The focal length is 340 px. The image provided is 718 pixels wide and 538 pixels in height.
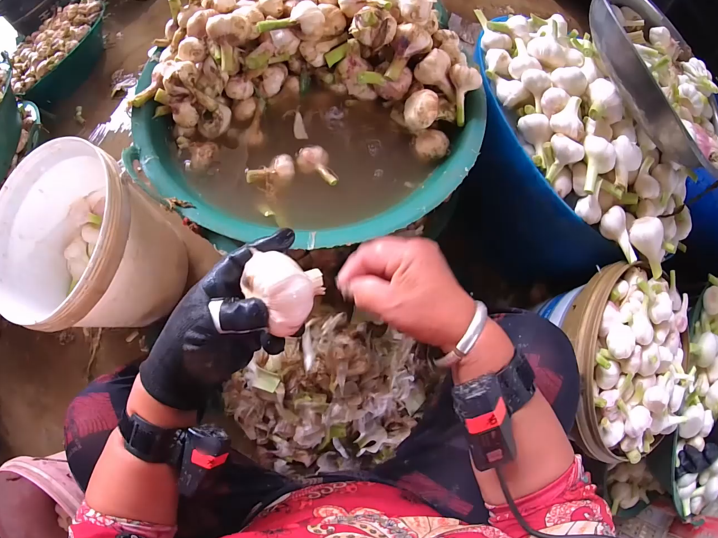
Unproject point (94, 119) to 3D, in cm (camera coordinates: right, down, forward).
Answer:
(-78.8, -48.0, 74.9)

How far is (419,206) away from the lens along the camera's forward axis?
411mm

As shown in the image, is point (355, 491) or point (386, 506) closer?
point (386, 506)

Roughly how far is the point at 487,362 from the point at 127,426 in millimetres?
292

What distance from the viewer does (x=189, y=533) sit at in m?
0.24

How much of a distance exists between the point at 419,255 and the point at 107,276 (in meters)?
0.40

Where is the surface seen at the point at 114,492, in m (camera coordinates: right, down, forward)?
(-0.194, 0.189, 0.185)

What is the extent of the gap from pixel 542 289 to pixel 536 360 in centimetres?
50.2

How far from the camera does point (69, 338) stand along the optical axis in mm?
623

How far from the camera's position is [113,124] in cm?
76.2

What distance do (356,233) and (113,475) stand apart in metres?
0.36

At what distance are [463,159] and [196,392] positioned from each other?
0.41 metres

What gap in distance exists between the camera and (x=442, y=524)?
22.4 centimetres

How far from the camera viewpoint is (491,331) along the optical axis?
0.25 metres

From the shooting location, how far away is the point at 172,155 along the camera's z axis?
436mm

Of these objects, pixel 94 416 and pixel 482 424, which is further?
pixel 94 416

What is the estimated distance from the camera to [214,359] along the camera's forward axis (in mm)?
246

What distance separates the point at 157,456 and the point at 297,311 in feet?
0.57

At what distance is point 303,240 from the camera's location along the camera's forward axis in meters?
0.39

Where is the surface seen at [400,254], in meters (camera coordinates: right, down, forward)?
(0.031, -0.011, 0.257)

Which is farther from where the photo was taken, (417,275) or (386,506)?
(386,506)
